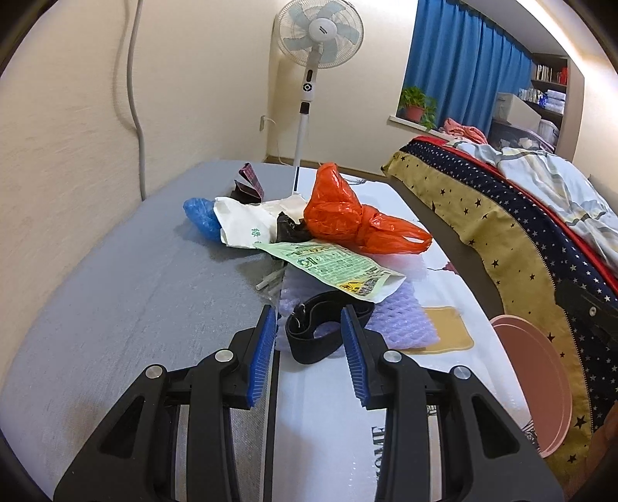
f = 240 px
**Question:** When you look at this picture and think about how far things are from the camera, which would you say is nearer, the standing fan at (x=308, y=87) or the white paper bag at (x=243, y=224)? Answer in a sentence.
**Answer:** The white paper bag is nearer.

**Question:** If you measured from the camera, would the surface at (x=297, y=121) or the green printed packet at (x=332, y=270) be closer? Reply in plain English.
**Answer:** The green printed packet at (x=332, y=270), by the look of it.

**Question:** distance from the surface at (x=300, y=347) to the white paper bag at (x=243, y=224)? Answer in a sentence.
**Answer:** I'd say 15.3 cm.

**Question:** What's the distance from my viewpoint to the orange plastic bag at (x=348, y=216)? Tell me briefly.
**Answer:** 25.0 cm or so.

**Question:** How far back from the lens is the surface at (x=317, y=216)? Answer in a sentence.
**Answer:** The depth is 25.4 cm.

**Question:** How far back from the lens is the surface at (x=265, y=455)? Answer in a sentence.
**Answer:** The depth is 10.2 cm.

